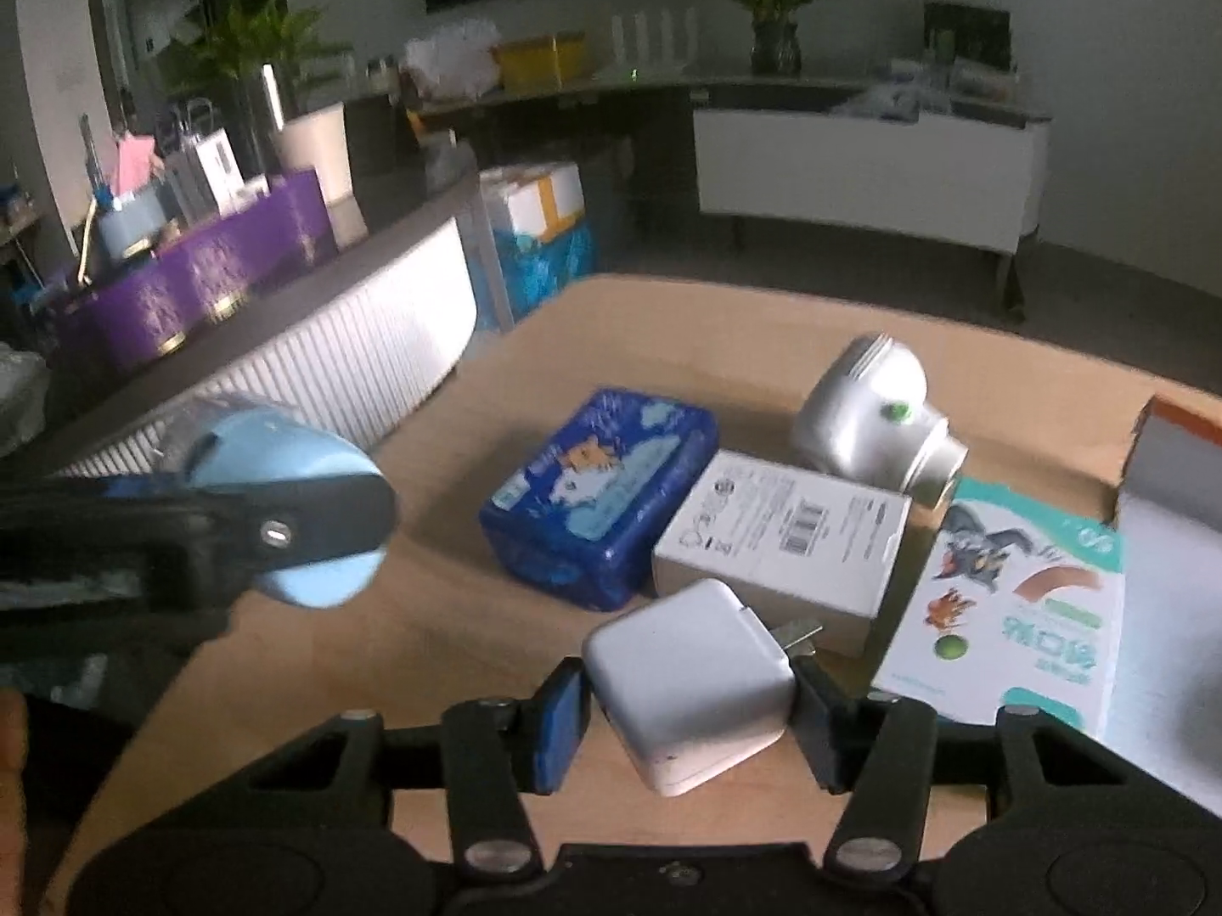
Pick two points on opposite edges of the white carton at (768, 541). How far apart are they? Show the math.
Real size ≈ 7.2 cm
Opposite edges: (675, 513), (889, 578)
Size in the image = sqrt((889 - 675)^2 + (578 - 513)^2) = 224 px
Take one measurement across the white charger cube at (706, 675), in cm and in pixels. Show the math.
Real size ≈ 3.7 cm
Opposite edges: (612, 727), (774, 638)
Size in the image = sqrt((774 - 612)^2 + (727 - 638)^2) = 185 px
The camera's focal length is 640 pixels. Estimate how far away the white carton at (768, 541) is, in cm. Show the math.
Distance = focal length * real size / size in the image = 640 * 7.2 / 224 = 20.6 cm
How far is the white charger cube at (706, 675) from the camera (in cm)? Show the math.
Distance = focal length * real size / size in the image = 640 * 3.7 / 185 = 12.8 cm
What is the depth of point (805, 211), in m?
0.997
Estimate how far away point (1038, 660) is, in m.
0.152
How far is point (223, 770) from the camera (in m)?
0.170
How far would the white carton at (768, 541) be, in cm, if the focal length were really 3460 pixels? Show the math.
Distance = focal length * real size / size in the image = 3460 * 7.2 / 224 = 111.2 cm
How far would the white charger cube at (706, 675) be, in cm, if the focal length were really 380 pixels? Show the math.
Distance = focal length * real size / size in the image = 380 * 3.7 / 185 = 7.6 cm
